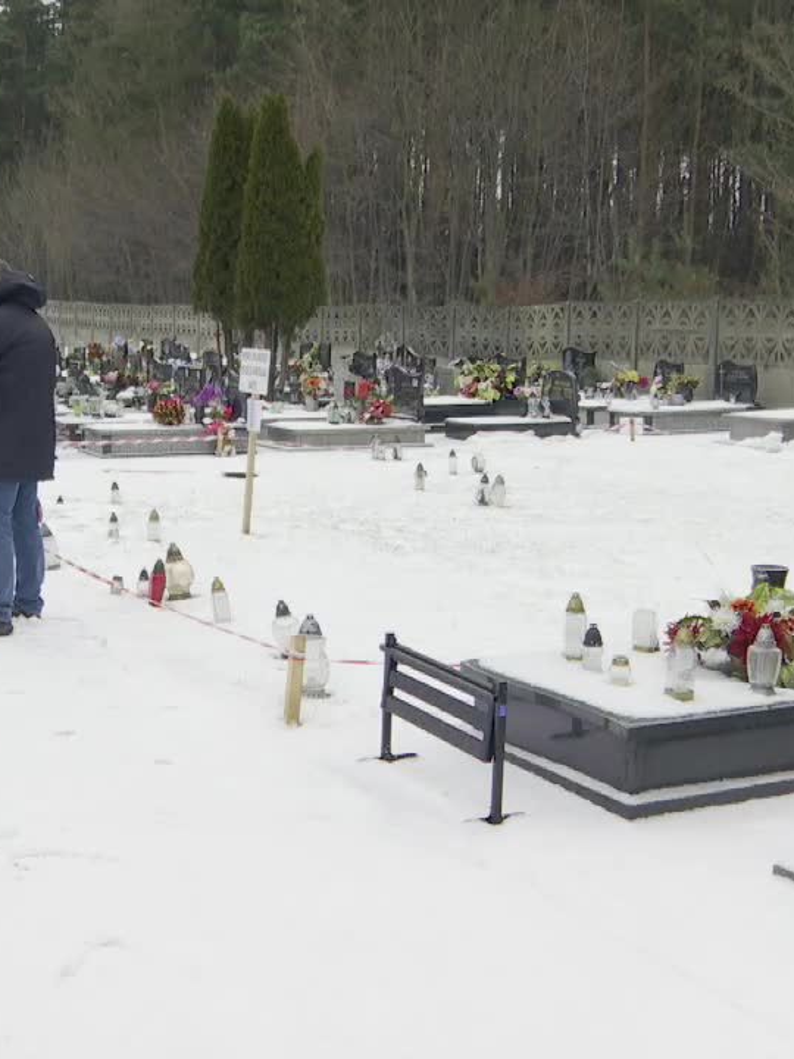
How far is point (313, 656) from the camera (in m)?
7.359
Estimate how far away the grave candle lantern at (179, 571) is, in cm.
989.8
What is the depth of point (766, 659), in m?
6.117
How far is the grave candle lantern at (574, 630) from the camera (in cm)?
683.2
